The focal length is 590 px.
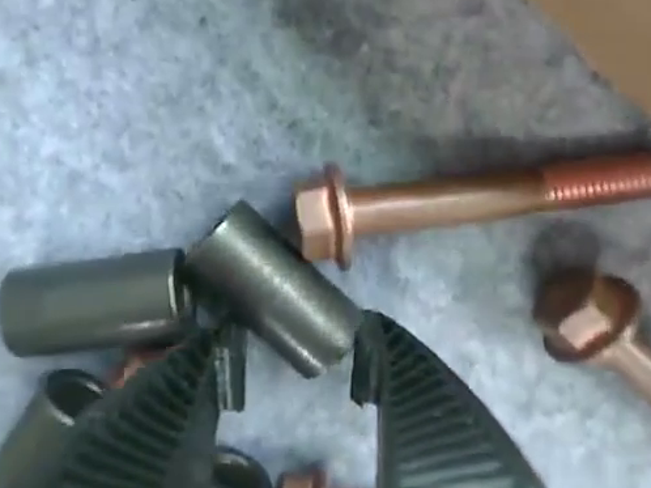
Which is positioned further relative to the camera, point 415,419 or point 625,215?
point 625,215

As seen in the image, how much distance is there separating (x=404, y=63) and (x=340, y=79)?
0.01 metres

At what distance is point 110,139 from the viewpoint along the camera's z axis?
116 mm

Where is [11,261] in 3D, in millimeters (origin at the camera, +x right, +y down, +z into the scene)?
(-64, 3, 120)

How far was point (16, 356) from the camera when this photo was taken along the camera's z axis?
117mm

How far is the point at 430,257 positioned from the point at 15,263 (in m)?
0.09

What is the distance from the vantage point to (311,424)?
0.13m

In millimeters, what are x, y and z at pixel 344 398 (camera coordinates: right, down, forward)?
(4, 33, 130)

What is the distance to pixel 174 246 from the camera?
0.12 meters

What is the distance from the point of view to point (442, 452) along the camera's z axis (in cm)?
8.9

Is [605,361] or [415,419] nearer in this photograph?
[415,419]

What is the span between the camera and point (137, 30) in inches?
4.43

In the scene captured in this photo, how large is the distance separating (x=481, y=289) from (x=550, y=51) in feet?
0.16

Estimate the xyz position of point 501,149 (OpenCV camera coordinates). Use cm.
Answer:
(3.5, -1.9, 12.0)

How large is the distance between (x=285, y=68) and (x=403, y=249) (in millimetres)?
44

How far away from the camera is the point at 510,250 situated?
0.12 m

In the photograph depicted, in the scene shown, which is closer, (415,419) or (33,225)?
(415,419)

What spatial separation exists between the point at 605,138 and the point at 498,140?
21 millimetres

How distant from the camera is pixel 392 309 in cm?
12.7

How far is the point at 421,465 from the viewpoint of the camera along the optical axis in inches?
3.39

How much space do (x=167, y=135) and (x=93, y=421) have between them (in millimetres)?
55
